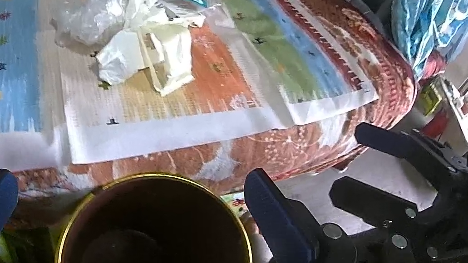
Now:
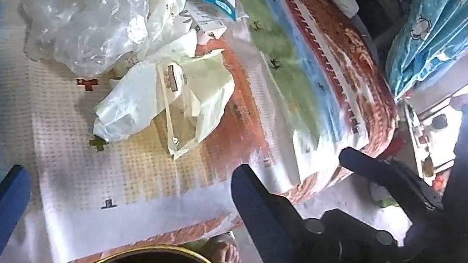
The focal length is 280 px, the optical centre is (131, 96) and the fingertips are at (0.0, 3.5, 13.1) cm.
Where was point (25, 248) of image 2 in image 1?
[53, 148]
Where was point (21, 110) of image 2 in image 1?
[54, 71]
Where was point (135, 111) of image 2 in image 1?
[122, 56]
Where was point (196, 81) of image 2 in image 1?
[160, 34]
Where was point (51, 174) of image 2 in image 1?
[72, 102]
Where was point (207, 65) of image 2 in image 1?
[170, 26]
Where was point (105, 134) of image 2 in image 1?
[107, 78]
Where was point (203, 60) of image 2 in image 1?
[167, 24]
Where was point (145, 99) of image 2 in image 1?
[128, 50]
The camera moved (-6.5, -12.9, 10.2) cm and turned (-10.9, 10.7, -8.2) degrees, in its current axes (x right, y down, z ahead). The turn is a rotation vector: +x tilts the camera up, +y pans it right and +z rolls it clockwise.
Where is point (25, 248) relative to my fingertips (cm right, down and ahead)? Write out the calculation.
Same point in image 1: (53, 148)
Lens distortion: too large to triangulate
Depth by eye ≈ 17.9 cm
Right of the camera ≈ -8.1 cm
Down from the camera ≈ 11.6 cm
From the fingertips = (right, down, depth) - fingertips = (-8.1, 11.6, 17.9) - (0.0, 3.5, 13.1) = (-8.1, 8.1, 4.8) cm
Between the fingers? no
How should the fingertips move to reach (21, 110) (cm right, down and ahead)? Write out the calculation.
Same point in image 1: (54, 71)
Lens distortion: small
Without the rotation = (54, 71) rotated by (10.9, -10.7, 8.2) degrees = (-2, -5)
Disparity in y = -5 - 110 = -115 px
Pixels from centre = -5 - 96 = -101 px
Depth = (focal length × move down - pixels from centre × move ahead) / disparity = (280 × (-12.9) - (-101) × 10.2) / (-115) = (-3612 - (-1030.2)) / (-115) = -2581.8 / (-115) = 22.5 cm
Right of the camera ≈ -9.4 cm
Down from the camera ≈ 1.2 cm
From the fingertips = (right, down, depth) - fingertips = (-9.4, 1.2, 22.5) - (0.0, 3.5, 13.1) = (-9.4, -2.3, 9.4) cm
Between the fingers? no
